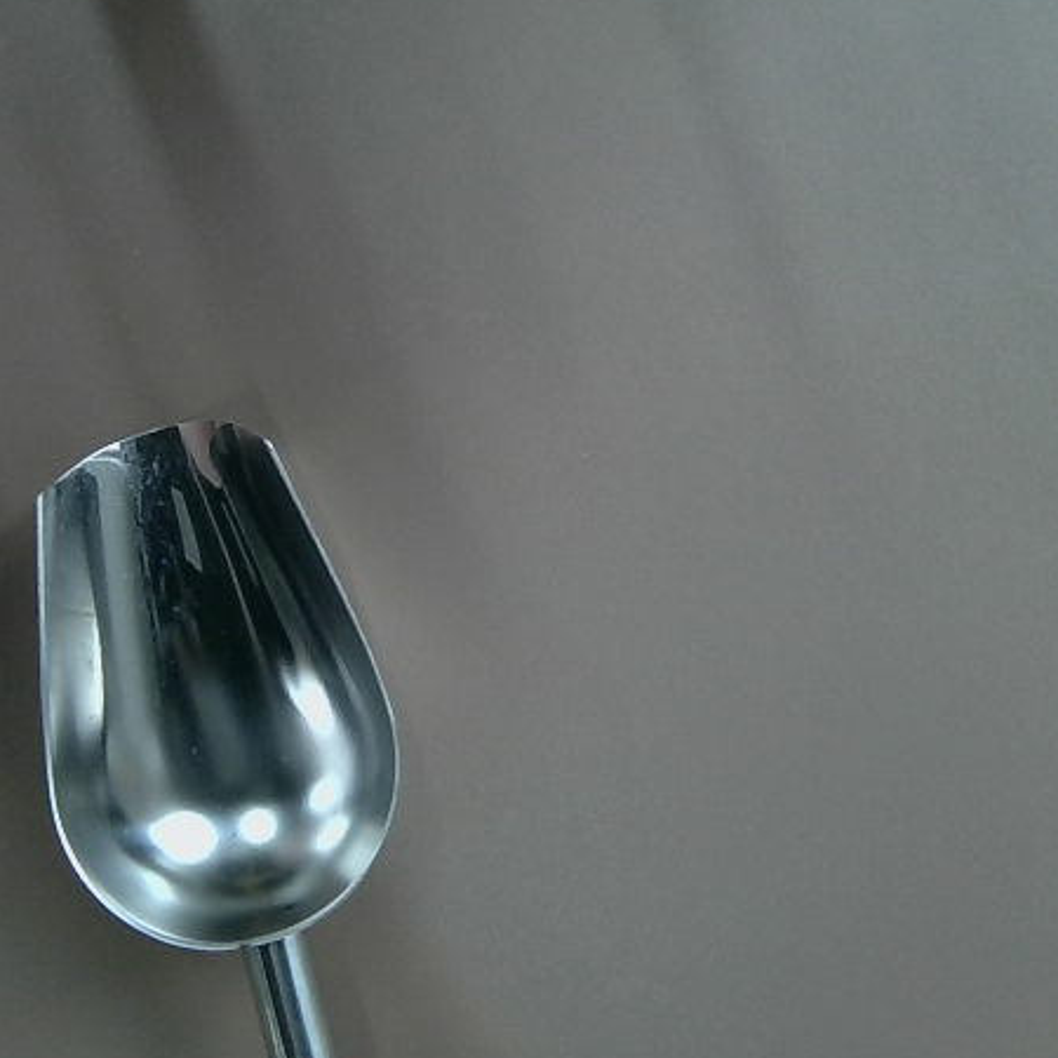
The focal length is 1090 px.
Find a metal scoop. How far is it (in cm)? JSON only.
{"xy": [217, 722], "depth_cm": 31.9}
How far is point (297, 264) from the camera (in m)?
0.330
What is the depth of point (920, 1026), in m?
0.349
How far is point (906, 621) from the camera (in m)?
0.338
